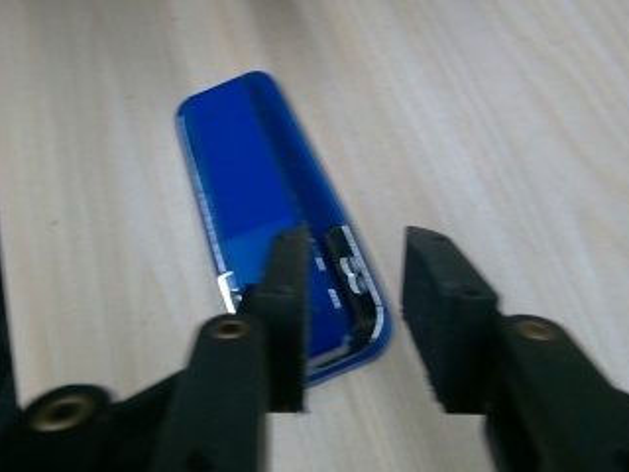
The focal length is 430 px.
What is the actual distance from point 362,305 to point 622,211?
0.111m

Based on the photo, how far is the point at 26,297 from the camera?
0.187 m

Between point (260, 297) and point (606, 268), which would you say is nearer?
point (260, 297)

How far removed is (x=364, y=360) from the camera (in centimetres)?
15.3

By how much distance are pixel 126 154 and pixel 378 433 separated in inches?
6.42

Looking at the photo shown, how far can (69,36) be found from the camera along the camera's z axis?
0.738ft

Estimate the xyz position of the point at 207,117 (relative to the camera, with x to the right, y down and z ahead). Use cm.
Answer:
(-4.5, -5.0, 17.8)

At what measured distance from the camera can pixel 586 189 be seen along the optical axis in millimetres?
170

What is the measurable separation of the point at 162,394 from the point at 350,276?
0.098 m

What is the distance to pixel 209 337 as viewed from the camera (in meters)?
0.069

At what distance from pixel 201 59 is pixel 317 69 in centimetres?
5.8

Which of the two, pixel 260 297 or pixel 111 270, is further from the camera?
pixel 111 270

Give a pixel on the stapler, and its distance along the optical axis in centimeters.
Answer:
(258, 177), 16.7 centimeters

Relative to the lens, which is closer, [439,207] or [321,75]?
[439,207]

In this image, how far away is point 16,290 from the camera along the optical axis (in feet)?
0.618

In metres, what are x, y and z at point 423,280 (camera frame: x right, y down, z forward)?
(0.022, 0.009, 0.085)

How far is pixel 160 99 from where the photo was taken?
0.207 metres

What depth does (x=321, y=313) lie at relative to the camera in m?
0.152
